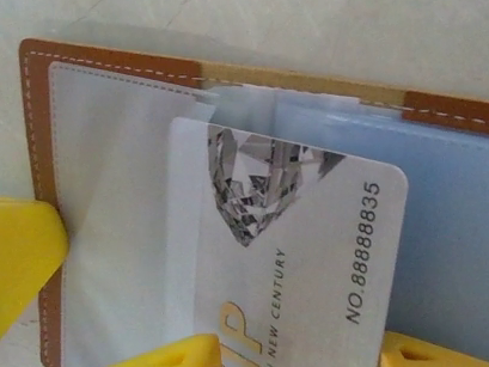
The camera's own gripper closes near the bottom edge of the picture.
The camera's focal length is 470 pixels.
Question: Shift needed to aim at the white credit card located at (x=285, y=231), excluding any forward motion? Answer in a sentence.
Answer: Move 0.001 metres left and 0.024 metres up.

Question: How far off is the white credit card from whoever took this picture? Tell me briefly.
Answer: 0.090 metres or so.

